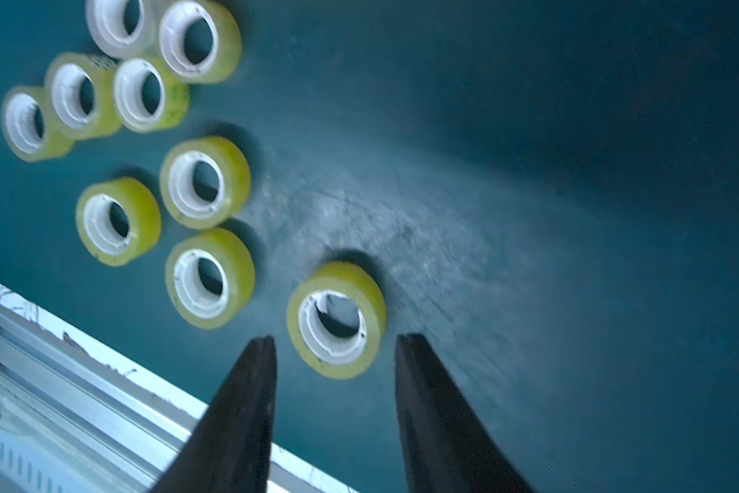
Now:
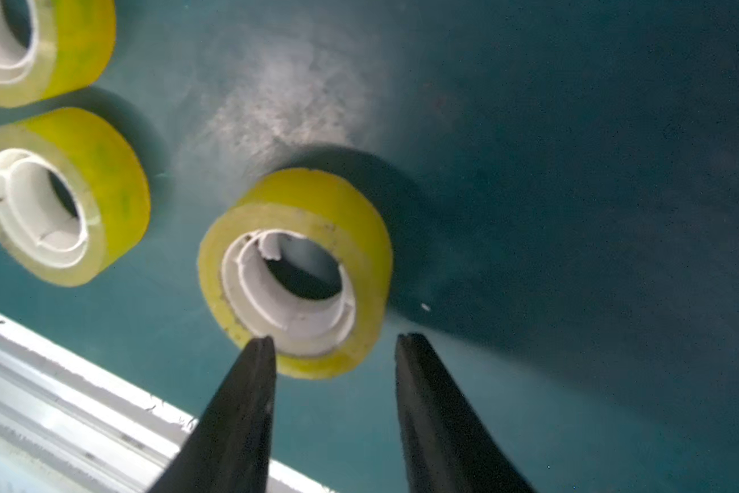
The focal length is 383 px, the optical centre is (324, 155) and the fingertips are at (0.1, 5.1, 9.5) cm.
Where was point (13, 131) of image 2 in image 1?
[196, 240]
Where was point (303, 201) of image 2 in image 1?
[340, 275]
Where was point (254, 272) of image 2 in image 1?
[313, 318]
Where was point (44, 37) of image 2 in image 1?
[226, 196]
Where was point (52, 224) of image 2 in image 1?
[200, 294]
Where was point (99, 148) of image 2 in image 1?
[234, 250]
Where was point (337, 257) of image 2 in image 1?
[357, 304]
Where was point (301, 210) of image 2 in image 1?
[339, 279]
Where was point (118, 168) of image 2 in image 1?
[243, 261]
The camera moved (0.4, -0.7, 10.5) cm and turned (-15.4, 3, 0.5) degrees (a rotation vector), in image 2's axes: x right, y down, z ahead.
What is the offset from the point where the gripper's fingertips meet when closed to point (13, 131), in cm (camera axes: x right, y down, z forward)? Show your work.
In image 1: (196, 240)
Lens distortion: small
With the camera's turn undone = (196, 240) rotated by (15.4, -3, -0.5) degrees = (177, 137)
Parallax in x = 177 − 13 = 164 px
Pixels from centre = 177 − 324 = -147 px
Depth = (focal length × move right − pixels from centre × move ahead) / parallax = (383 × 0.4 − (-147) × 10.5) / 164 = (153.2 − (-1543.5)) / 164 = 1696.7 / 164 = 10.3 cm
Right of the camera = (x − centre x) × depth / focal length = (13 − 324) × 10.3 / 383 = -8.4 cm
Down from the camera = (y − centre y) × depth / focal length = (131 − 155) × 10.3 / 383 = -0.6 cm
From the fingertips = (right, down, depth) − fingertips = (-8.4, -0.6, 10.3) − (0.1, 5.1, 9.5) = (-8.5, -5.7, 0.8) cm
Would closing now pinch that exact spot? no
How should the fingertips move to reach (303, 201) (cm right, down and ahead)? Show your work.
In image 1: (340, 275)
Lens distortion: small, but non-square pixels can throw off triangulation
Estimated depth ≈ 8.7 cm
Right of the camera = (x − centre x) × depth / focal length = (303 − 324) × 8.7 / 383 = -0.5 cm
Down from the camera = (y − centre y) × depth / focal length = (201 − 155) × 8.7 / 383 = 1.0 cm
From the fingertips = (right, down, depth) − fingertips = (-0.5, 1.0, 8.7) − (0.1, 5.1, 9.5) = (-0.6, -4.1, -0.8) cm
Would closing now pinch that exact spot? no
